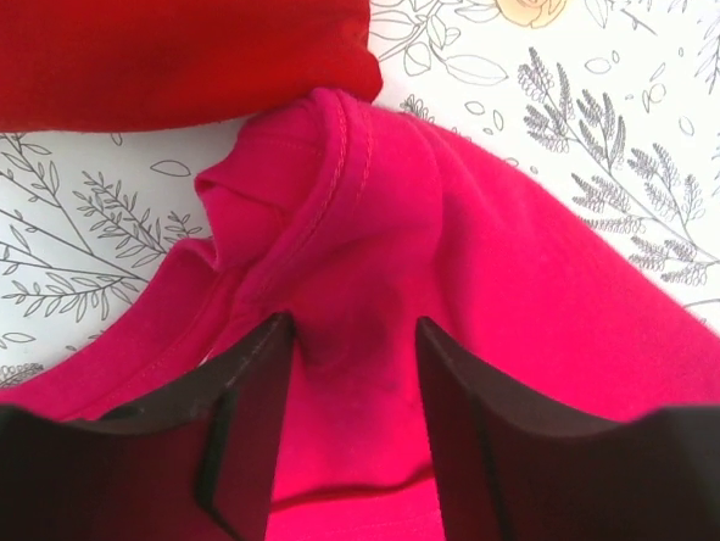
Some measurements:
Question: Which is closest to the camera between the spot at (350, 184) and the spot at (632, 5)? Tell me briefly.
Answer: The closer one is the spot at (350, 184).

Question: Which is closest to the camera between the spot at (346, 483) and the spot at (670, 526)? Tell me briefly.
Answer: The closer one is the spot at (670, 526).

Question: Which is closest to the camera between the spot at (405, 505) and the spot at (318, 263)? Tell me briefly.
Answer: The closer one is the spot at (318, 263).

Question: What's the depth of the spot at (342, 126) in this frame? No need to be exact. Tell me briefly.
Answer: I'd estimate 11 centimetres.

